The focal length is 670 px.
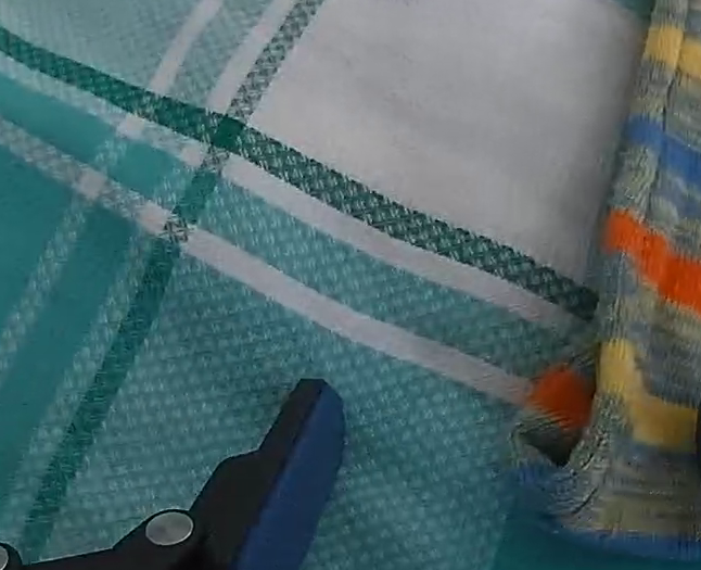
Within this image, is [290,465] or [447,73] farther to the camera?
[447,73]

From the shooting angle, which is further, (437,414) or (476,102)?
(476,102)

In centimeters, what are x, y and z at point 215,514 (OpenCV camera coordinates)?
(-1.9, 3.0, 8.5)

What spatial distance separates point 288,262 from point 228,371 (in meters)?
0.023

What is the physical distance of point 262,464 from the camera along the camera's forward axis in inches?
3.70

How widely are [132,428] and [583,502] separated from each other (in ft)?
0.262

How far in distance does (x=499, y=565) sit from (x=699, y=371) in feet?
0.172

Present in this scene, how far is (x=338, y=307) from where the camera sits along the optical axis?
0.121 metres

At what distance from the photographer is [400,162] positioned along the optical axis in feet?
0.429

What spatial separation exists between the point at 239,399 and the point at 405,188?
0.051 m

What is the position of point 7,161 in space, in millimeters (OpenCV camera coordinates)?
(-79, -25, 134)

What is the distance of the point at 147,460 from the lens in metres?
0.113

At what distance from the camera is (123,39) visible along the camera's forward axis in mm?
144

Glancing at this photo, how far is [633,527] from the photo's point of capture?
104mm

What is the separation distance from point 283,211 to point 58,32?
0.258 feet

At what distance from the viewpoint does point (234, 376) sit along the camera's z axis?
0.118 metres

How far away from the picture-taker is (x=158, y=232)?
0.128 meters

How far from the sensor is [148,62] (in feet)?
0.464

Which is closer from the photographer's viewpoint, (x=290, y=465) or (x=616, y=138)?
(x=290, y=465)

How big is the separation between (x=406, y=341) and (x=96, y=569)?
0.217ft

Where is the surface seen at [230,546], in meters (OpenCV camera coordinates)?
(-0.016, 0.033, 0.079)
